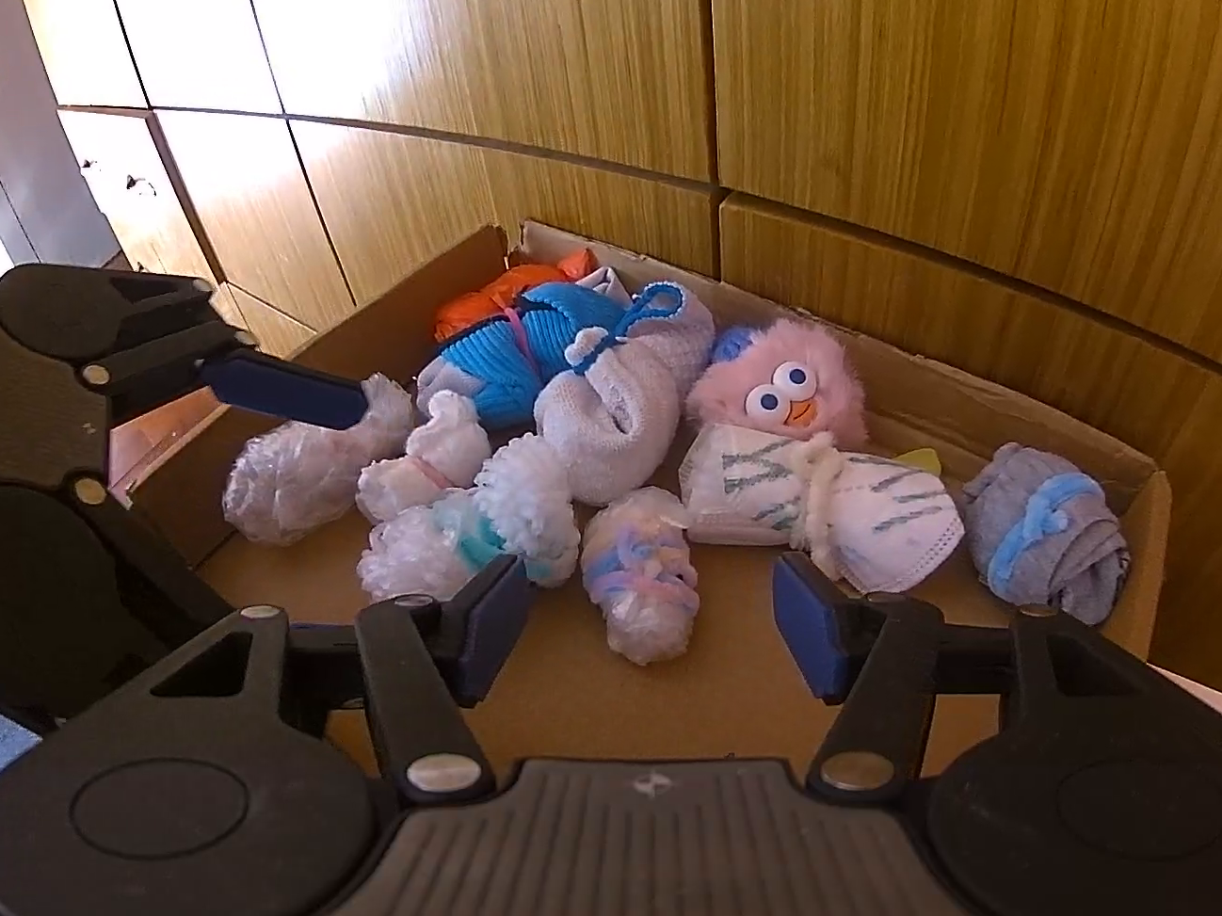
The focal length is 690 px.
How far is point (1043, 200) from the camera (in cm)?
16.5
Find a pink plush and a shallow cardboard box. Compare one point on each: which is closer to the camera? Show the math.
Pink plush: pixel (792, 382), depth ≈ 21.6 cm
Shallow cardboard box: pixel (567, 697), depth ≈ 18.0 cm
Comparison: 18.0 < 21.6
Closer: shallow cardboard box
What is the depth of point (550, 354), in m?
0.239
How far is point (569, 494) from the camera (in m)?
0.204
